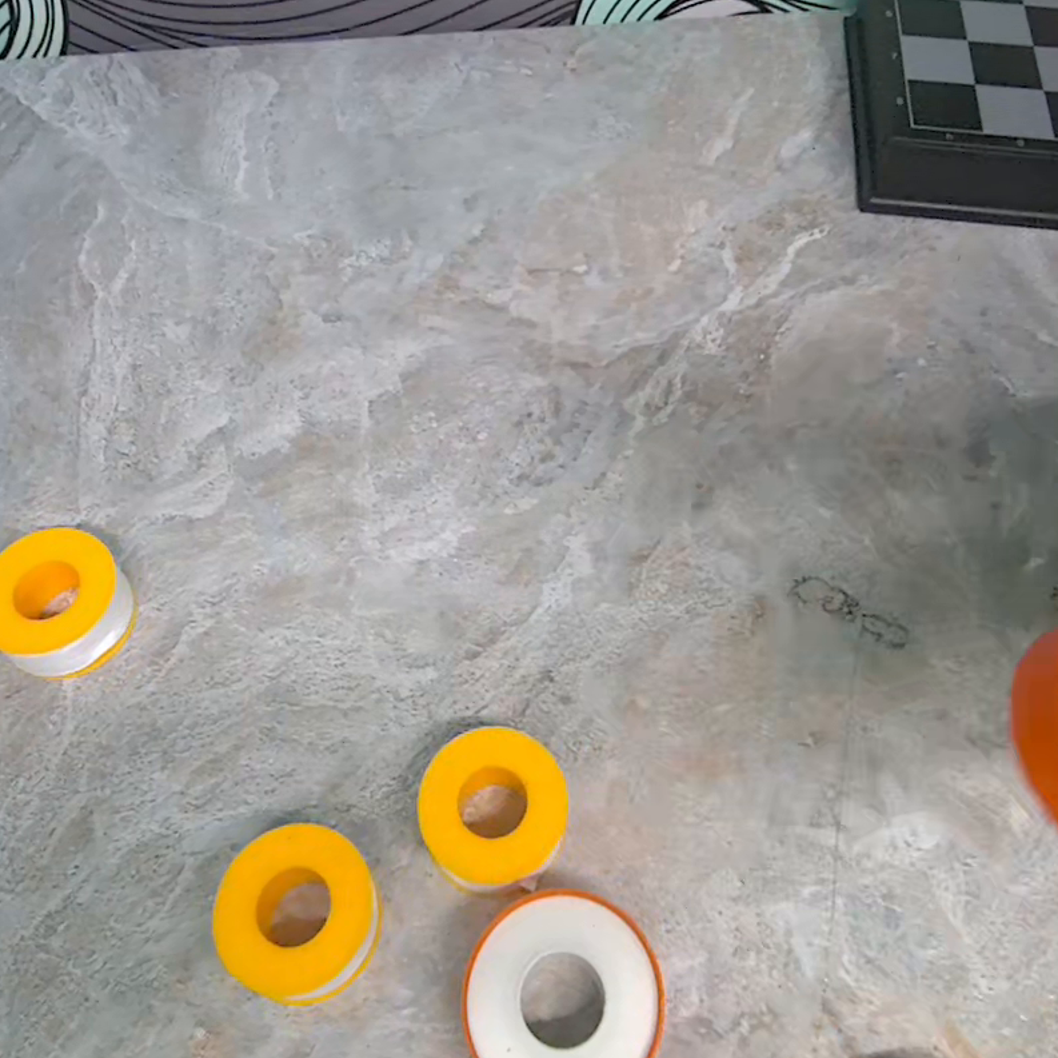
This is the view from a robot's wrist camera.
I'm about to grab the yellow sealing tape spool located at (x=295, y=858). How wide is it? (in millimetres)
=> About 63 millimeters.
How far from the camera would you say the yellow sealing tape spool located at (x=295, y=858) is? (in millimetres)
=> About 344 millimeters.
